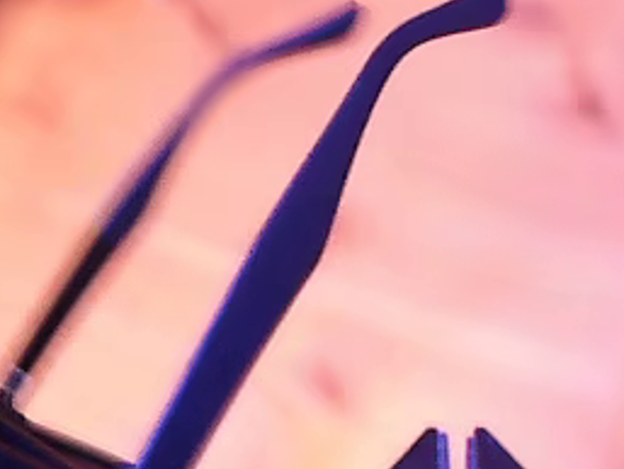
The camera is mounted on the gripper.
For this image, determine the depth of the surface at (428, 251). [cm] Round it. 44 cm
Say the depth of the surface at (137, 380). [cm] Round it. 52 cm
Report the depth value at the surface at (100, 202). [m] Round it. 0.64 m
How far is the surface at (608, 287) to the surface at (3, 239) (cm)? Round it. 43 cm
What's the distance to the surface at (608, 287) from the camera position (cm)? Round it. 37 cm
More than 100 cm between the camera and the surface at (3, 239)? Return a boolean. false
